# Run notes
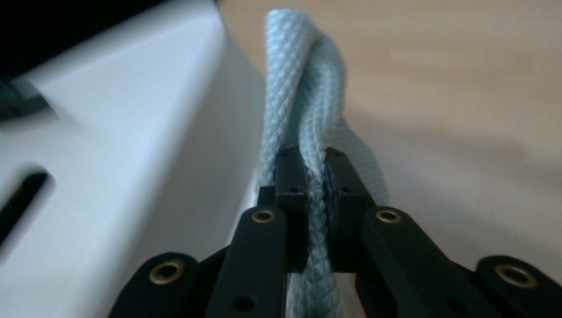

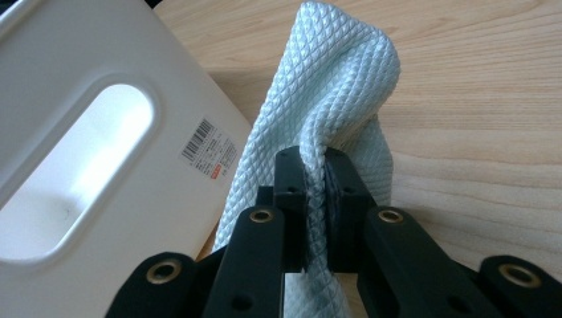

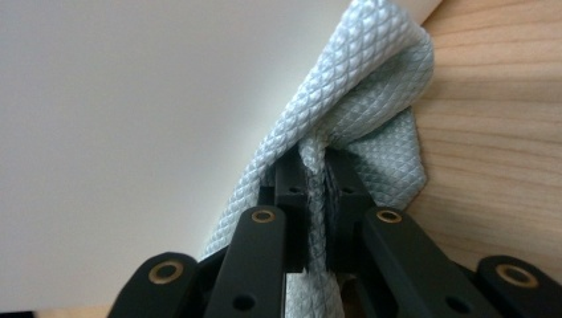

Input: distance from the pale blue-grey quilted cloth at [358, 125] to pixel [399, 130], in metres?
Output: 0.013m
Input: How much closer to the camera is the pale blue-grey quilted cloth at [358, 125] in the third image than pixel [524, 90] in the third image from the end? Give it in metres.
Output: 0.097m
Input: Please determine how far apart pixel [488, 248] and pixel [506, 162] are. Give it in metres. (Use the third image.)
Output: 0.027m
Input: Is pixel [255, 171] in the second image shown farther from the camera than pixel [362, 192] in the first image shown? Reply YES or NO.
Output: YES
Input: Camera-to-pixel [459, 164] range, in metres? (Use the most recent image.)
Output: 0.094m
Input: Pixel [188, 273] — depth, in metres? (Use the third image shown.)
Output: 0.057m
